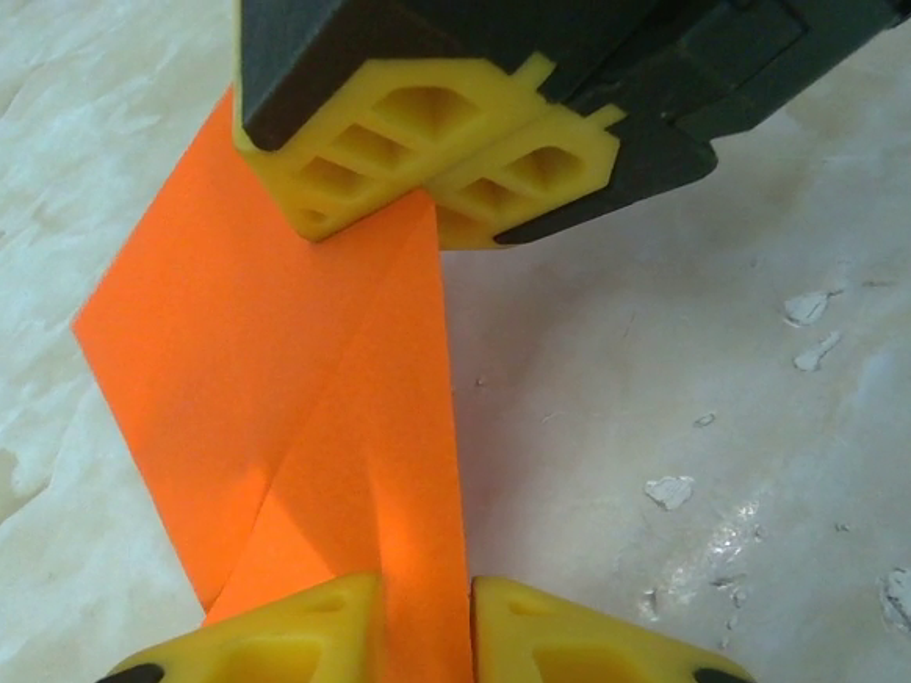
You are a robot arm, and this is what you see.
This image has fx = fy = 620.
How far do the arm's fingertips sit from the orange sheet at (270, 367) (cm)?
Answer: 5.4
